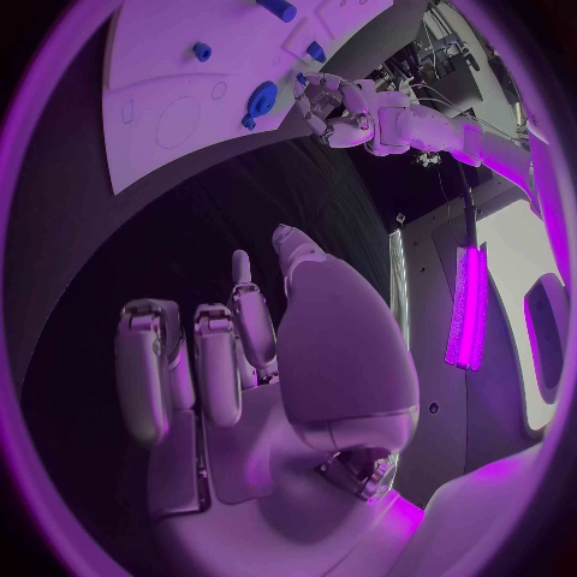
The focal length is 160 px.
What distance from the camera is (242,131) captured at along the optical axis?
0.252m

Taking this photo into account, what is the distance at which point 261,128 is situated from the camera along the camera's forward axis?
294mm

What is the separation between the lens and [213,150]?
0.235 metres

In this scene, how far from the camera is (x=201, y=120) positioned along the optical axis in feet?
0.521

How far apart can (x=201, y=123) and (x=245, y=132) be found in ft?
0.416

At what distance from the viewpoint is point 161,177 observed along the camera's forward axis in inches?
6.91

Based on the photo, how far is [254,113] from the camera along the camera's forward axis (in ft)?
0.695

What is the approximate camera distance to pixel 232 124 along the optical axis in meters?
0.216

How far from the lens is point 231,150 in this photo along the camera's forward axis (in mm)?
279

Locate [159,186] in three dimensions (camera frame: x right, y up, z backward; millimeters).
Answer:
(-185, 120, -180)

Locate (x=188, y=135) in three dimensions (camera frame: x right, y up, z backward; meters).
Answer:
(-0.132, 0.168, -0.161)

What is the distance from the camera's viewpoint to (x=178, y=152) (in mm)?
171

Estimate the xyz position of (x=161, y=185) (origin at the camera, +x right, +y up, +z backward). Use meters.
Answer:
(-0.183, 0.122, -0.183)
